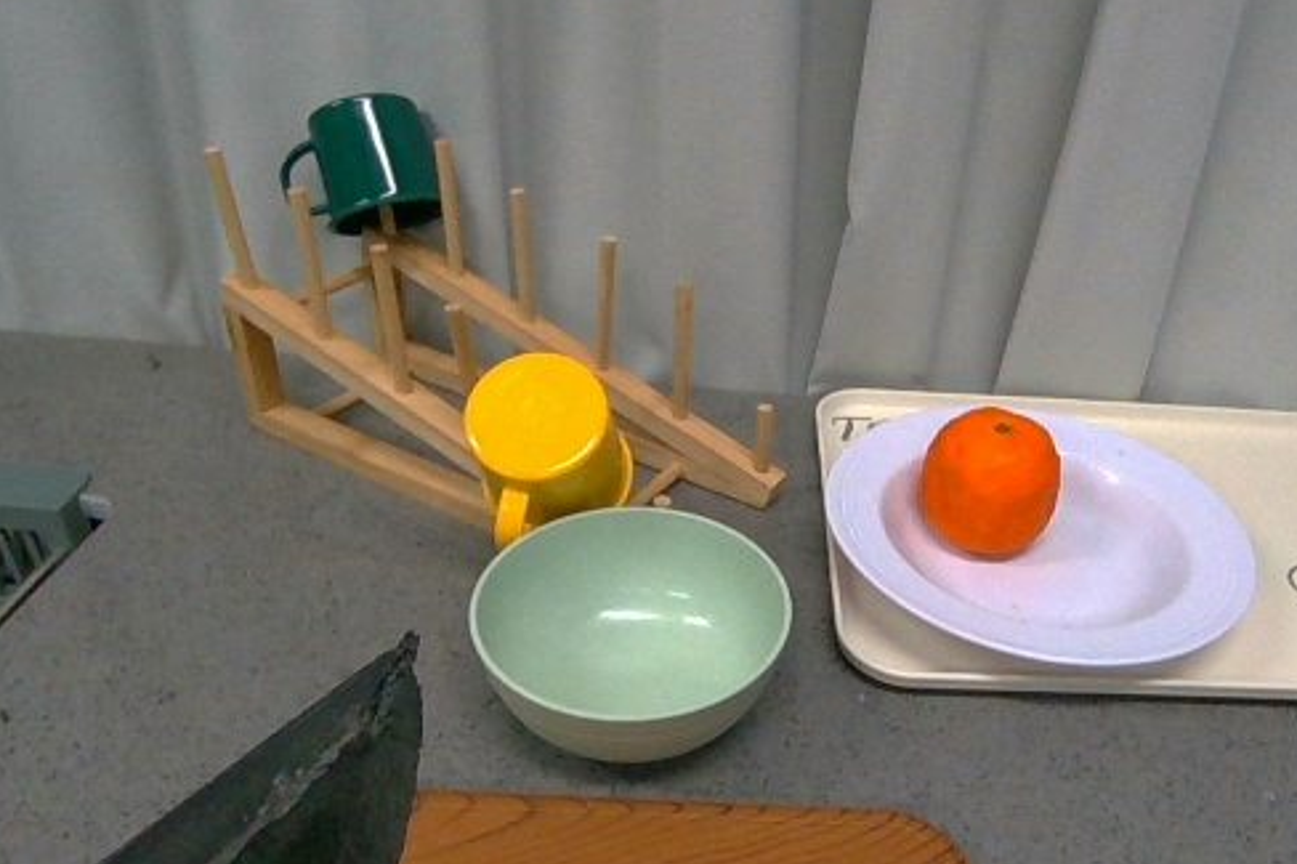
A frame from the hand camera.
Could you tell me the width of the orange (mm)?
72 millimetres
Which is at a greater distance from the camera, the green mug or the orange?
The green mug
